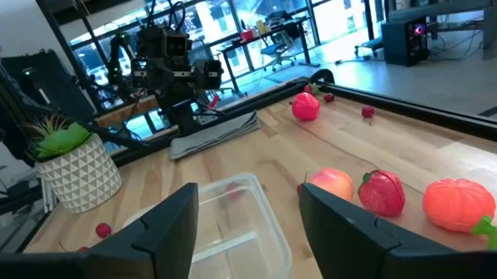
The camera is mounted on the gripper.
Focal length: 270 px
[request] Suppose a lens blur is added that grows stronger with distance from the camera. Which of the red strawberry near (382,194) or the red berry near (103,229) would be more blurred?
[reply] the red berry
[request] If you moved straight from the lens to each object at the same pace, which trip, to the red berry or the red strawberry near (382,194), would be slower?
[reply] the red berry
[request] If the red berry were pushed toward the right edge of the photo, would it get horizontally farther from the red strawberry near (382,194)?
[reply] no
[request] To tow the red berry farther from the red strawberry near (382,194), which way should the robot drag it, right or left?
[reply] left
